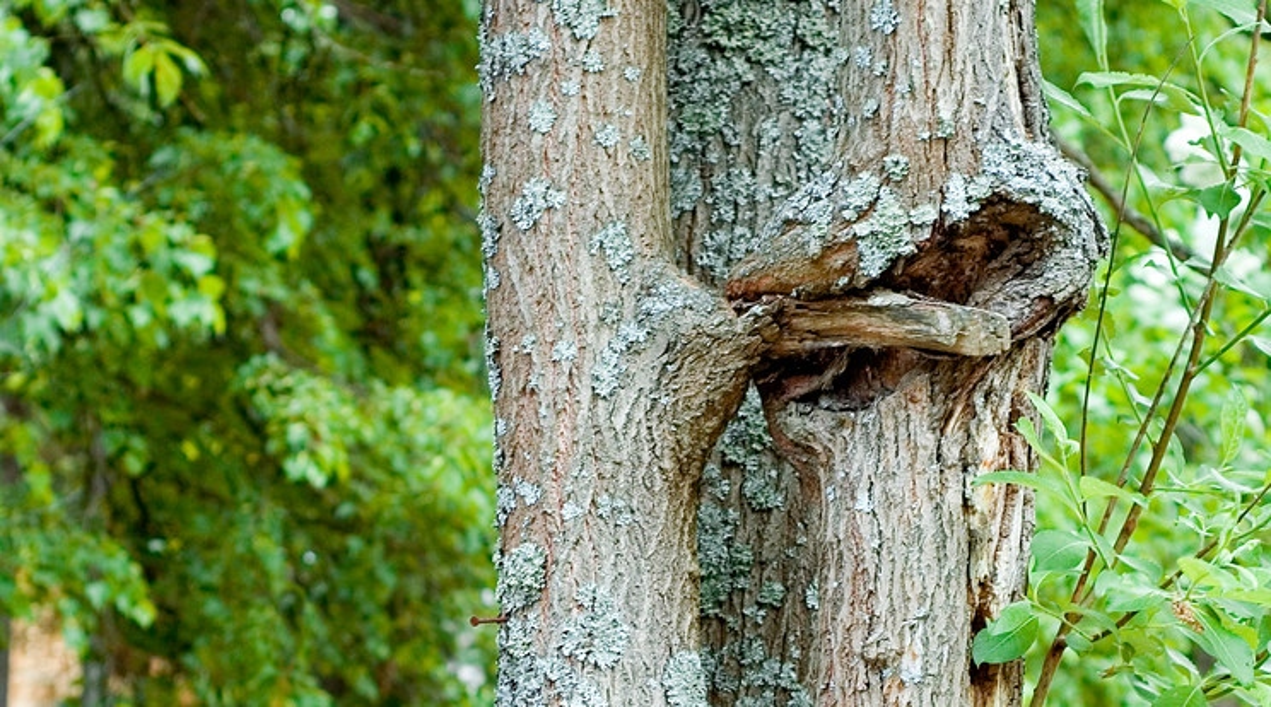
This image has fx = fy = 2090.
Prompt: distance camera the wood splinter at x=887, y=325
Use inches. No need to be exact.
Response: 73 in

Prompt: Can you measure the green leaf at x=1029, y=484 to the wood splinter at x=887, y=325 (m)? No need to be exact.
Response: 0.19 m

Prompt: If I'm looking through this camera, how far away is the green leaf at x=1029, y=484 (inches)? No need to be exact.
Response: 70 in

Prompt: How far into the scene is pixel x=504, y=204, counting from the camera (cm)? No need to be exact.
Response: 201 cm

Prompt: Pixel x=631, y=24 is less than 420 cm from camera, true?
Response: yes

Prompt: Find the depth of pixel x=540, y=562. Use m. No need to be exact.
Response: 1.93 m

